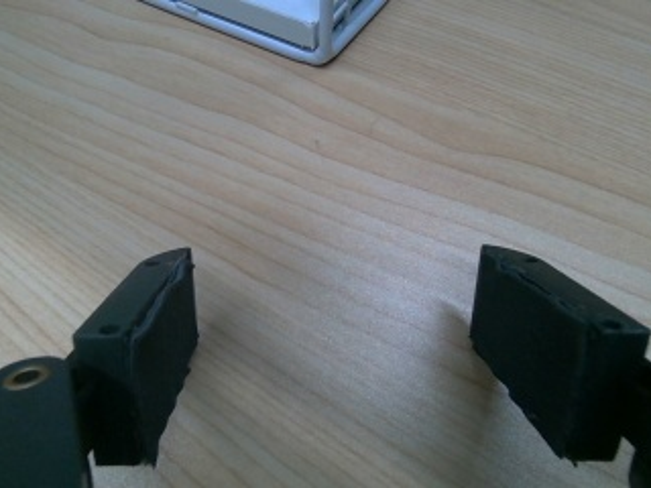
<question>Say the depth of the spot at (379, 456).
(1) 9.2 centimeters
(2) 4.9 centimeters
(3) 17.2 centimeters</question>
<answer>(1) 9.2 centimeters</answer>
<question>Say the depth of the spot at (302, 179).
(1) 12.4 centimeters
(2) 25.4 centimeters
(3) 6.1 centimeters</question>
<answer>(1) 12.4 centimeters</answer>
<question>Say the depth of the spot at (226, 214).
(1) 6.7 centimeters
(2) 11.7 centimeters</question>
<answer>(2) 11.7 centimeters</answer>
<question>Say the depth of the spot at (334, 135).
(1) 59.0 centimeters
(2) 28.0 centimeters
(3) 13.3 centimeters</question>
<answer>(3) 13.3 centimeters</answer>
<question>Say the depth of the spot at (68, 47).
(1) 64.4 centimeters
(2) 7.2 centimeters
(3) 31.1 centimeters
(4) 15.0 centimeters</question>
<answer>(4) 15.0 centimeters</answer>
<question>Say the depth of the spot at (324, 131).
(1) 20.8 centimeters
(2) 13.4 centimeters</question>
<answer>(2) 13.4 centimeters</answer>
